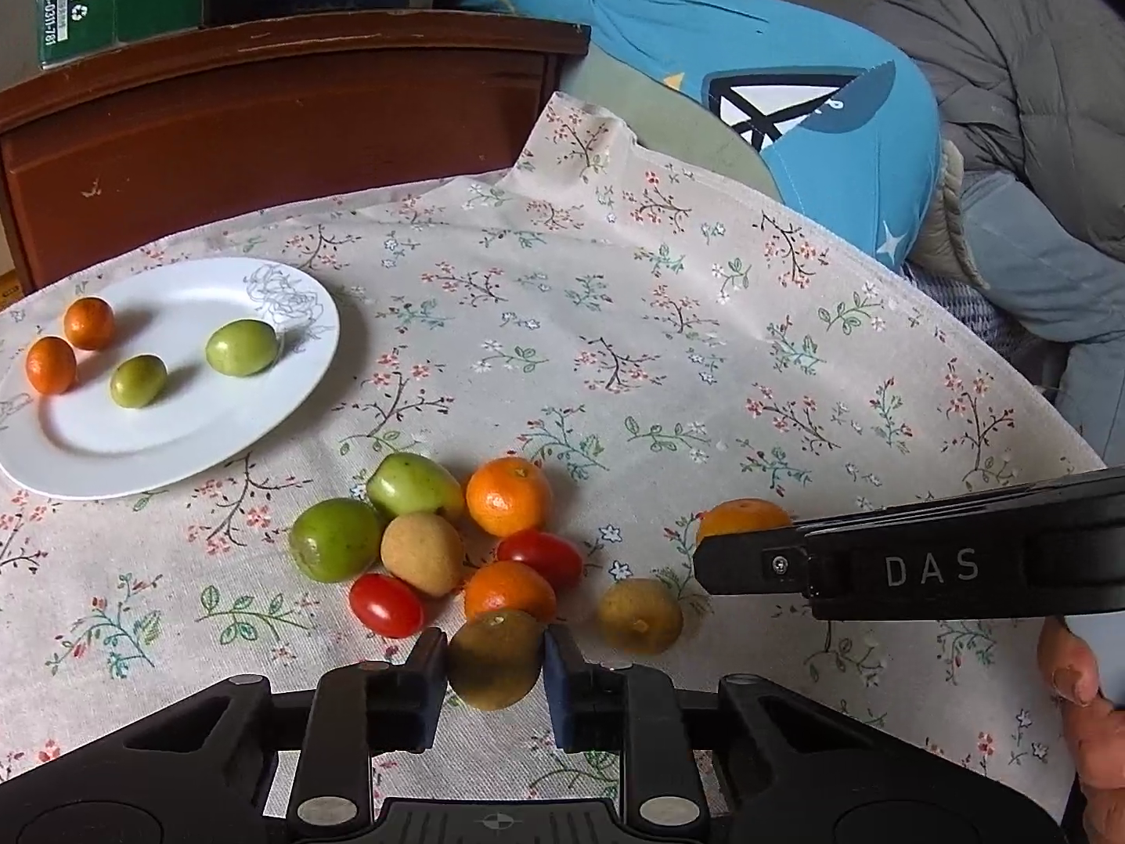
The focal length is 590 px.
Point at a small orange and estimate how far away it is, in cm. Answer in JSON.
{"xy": [505, 582], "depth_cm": 18.7}
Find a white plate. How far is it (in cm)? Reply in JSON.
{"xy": [74, 445], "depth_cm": 23.0}
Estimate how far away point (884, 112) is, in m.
0.23
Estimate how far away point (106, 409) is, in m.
0.25
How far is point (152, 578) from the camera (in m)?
0.20
